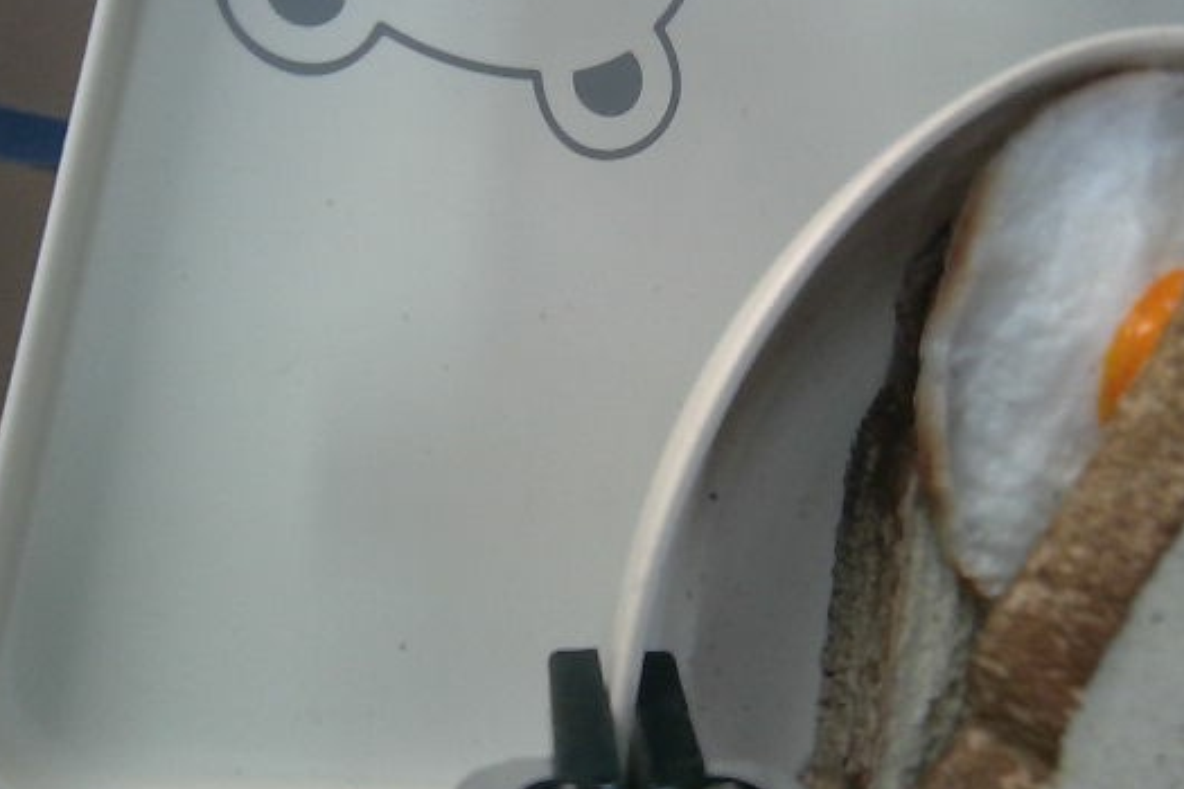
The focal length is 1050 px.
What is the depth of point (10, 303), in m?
0.201
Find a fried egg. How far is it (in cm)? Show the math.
Pixel: (1085, 228)
Edges: (937, 521), (1161, 73)
Size in the image = √((1161 − 937)² + (521 − 73)²) = 501 px
Real size ≈ 8.9 cm
Distance from the camera = focal length × real size / size in the image = 1050 × 8.9 / 501 = 18.7 cm
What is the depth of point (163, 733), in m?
0.214
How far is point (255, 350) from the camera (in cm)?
21.6
